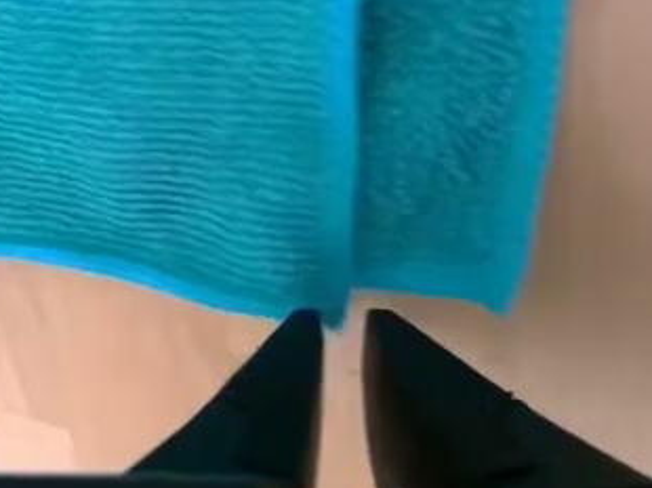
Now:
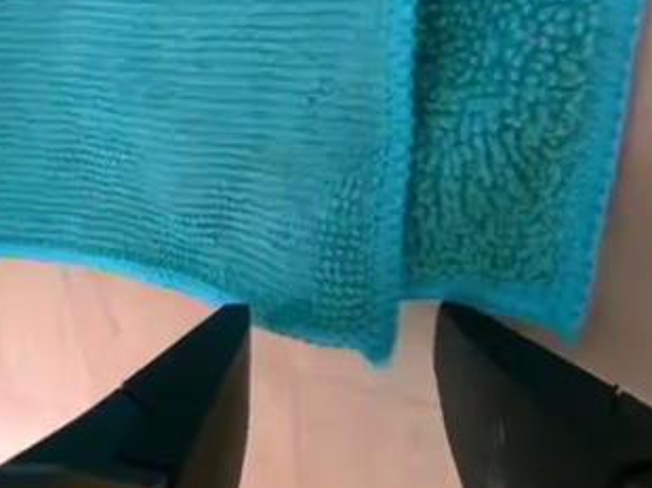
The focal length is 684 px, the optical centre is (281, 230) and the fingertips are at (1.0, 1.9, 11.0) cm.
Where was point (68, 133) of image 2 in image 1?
out of view
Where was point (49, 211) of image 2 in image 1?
out of view
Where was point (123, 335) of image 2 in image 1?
[50, 326]
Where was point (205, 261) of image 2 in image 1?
[147, 246]
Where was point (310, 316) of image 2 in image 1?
[262, 293]
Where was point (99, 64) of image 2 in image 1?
[24, 47]
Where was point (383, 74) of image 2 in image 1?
[327, 59]
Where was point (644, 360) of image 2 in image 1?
[569, 326]
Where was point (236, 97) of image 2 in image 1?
[174, 82]
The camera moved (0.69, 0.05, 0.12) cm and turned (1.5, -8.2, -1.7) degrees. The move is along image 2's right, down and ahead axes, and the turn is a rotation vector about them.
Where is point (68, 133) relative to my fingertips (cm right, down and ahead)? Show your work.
In image 1: out of view, so can't triangulate
Depth ≈ 13.0 cm
Right of the camera = (x - centre x) × depth / focal length = (68 - 281) × 13.0 / 684 = -4.0 cm
Down from the camera = (y - centre y) × depth / focal length = (133 - 230) × 13.0 / 684 = -1.8 cm
From the fingertips = (right, down, depth) - fingertips = (-4.0, -1.8, 13.0) - (1.0, 1.9, 11.0) = (-5.0, -3.7, 2.0) cm
Is that point where the fingertips would close? no
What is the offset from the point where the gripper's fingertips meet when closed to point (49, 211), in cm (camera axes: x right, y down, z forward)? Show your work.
In image 1: out of view, so can't triangulate
Depth ≈ 13.5 cm
Right of the camera = (x - centre x) × depth / focal length = (49 - 281) × 13.5 / 684 = -4.6 cm
Down from the camera = (y - centre y) × depth / focal length = (211 - 230) × 13.5 / 684 = -0.4 cm
From the fingertips = (right, down, depth) - fingertips = (-4.6, -0.4, 13.5) - (1.0, 1.9, 11.0) = (-5.6, -2.3, 2.5) cm
Is that point where the fingertips would close? no
